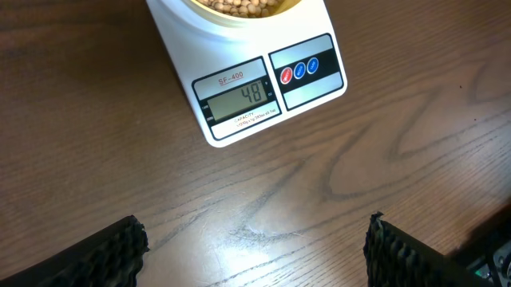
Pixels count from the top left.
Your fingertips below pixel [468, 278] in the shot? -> No.
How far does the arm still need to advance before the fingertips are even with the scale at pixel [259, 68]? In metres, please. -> Looks like 0.165 metres.
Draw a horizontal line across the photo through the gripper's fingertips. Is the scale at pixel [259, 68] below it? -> No.
